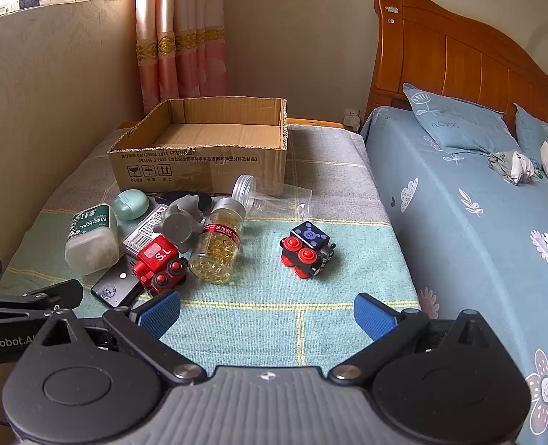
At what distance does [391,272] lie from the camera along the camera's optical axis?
0.973ft

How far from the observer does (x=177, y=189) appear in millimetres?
370

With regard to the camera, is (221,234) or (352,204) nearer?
(221,234)

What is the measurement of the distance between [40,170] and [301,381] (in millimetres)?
546

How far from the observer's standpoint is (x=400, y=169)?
892 millimetres

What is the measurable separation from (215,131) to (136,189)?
0.728 feet

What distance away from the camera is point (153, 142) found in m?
0.470

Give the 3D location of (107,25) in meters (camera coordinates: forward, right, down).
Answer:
(0.447, -0.414, -0.505)

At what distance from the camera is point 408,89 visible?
1.053 metres

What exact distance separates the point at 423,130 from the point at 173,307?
116.8 cm

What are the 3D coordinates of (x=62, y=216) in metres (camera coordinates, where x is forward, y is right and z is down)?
(0.334, -0.336, -0.012)

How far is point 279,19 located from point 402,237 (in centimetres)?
112.4

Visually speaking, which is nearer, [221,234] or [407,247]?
[221,234]

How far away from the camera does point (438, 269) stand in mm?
623

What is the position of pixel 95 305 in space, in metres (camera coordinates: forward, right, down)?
(0.237, -0.194, 0.089)

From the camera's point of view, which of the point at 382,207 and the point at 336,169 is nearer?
the point at 382,207

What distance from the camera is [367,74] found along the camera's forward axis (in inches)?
47.44

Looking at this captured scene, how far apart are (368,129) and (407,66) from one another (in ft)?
1.277

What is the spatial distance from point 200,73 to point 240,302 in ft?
2.809

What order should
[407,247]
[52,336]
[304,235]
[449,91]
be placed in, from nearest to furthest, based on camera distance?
[52,336] → [304,235] → [407,247] → [449,91]

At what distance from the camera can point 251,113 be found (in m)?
0.535

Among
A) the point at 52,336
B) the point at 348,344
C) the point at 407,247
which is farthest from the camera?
the point at 407,247

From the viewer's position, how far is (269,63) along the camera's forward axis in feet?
3.921
